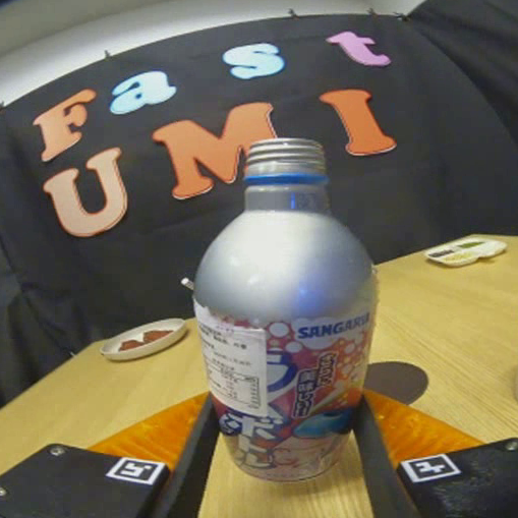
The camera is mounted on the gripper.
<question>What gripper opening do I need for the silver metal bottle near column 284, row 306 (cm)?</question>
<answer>about 5.8 centimeters</answer>
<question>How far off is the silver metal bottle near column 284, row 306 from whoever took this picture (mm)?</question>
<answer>about 91 millimeters</answer>
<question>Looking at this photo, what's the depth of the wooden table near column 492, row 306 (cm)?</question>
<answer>about 32.5 centimeters</answer>
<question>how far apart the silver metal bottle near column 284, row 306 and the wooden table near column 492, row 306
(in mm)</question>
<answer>about 341 millimeters</answer>
